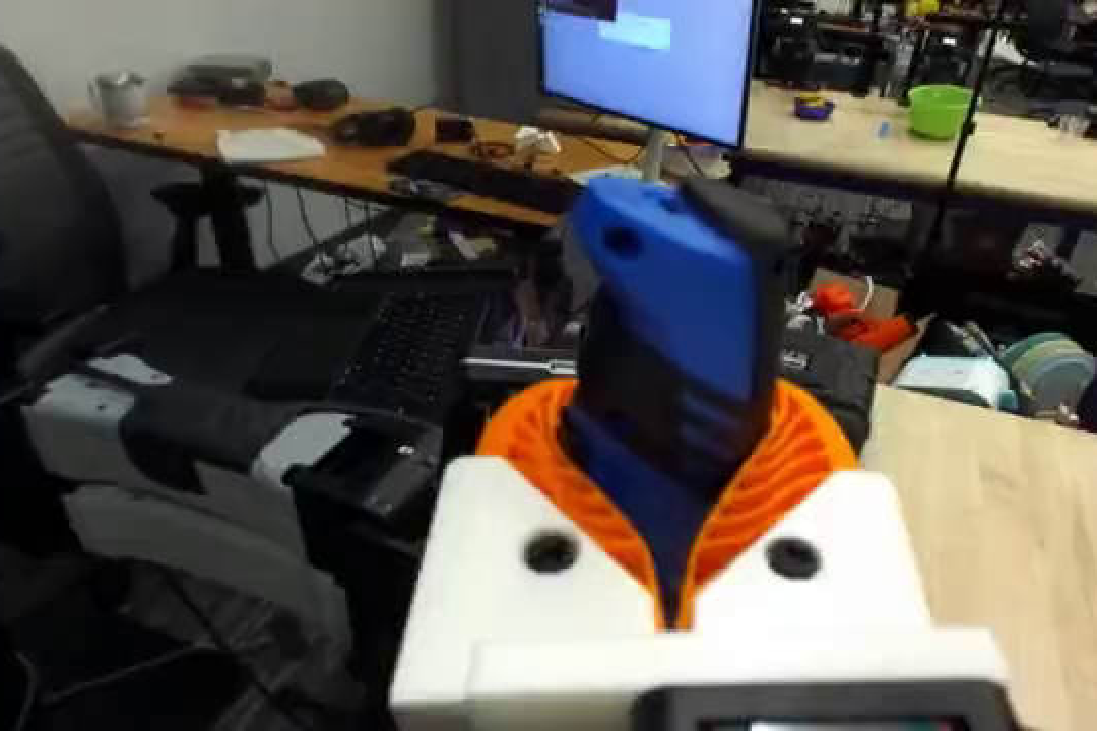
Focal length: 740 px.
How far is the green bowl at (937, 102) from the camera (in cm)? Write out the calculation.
Real size ≈ 16.8 cm
Opposite edges: (909, 112), (965, 112)
Apparent size = 965 - 909 = 56 px
Distance = focal length × real size / apparent size = 740 × 16.8 / 56 = 222.0 cm
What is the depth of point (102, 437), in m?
0.407
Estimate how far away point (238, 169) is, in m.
1.637
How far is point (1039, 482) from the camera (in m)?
0.766
